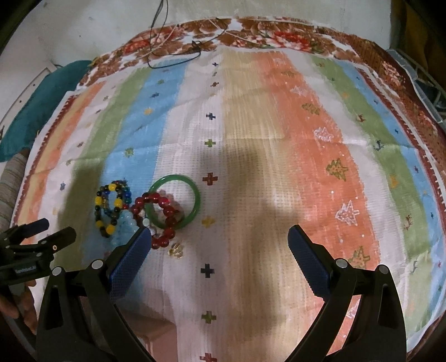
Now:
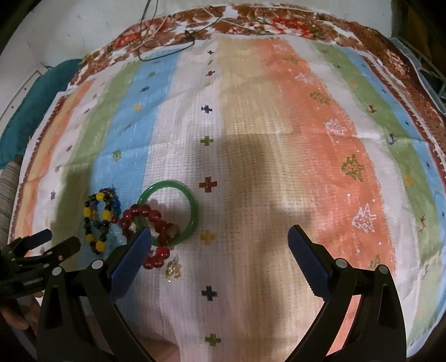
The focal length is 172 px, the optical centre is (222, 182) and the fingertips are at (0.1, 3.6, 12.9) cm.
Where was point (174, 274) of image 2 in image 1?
[177, 253]
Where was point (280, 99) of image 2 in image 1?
[274, 109]
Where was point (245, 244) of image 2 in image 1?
[239, 227]
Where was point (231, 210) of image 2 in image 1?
[228, 199]
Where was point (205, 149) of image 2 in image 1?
[208, 150]
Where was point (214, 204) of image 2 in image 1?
[215, 195]
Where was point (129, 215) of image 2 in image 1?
[141, 201]
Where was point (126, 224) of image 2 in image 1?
[136, 210]
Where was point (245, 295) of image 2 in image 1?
[239, 272]
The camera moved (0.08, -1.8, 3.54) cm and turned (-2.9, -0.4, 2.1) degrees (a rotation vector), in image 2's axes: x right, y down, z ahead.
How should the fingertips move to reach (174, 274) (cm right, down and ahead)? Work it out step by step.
Match in image 1: (177, 253)
Lens distortion: too large to triangulate
Depth ≈ 15.0 cm
Right of the camera ≈ -4.8 cm
Down from the camera ≈ 9.3 cm
Offset = (right, down, depth) - fingertips = (-4.8, 9.3, 15.0) - (0.1, 3.6, 12.9) = (-4.9, 5.7, 2.1) cm
Between the fingers? no
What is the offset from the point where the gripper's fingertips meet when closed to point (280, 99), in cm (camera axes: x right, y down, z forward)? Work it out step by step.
Match in image 1: (274, 109)
Lens distortion: too large to triangulate
Depth ≈ 23.4 cm
Right of the camera ≈ 9.0 cm
Down from the camera ≈ -12.9 cm
Offset = (right, down, depth) - fingertips = (9.0, -12.9, 23.4) - (0.1, 3.6, 12.9) = (8.9, -16.5, 10.5) cm
Between the fingers? no
